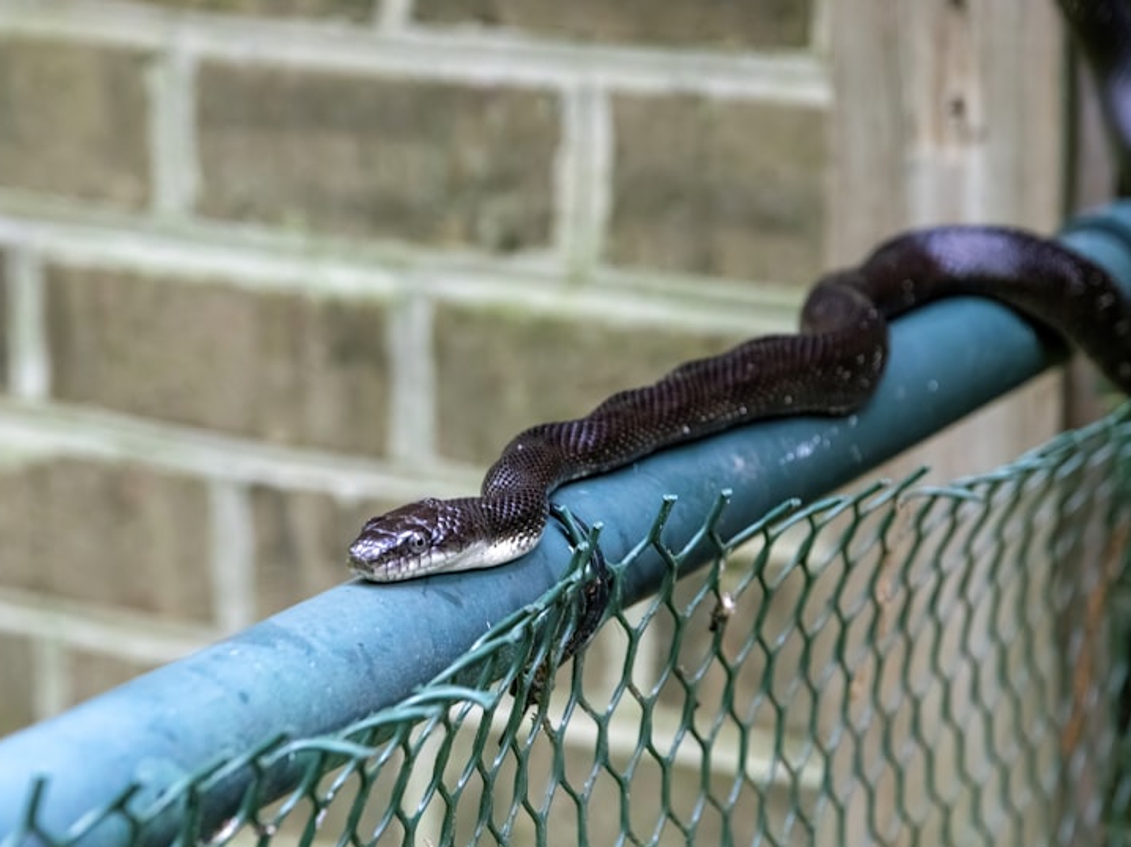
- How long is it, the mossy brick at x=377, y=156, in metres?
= 0.19
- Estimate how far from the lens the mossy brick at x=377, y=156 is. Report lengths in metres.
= 1.58
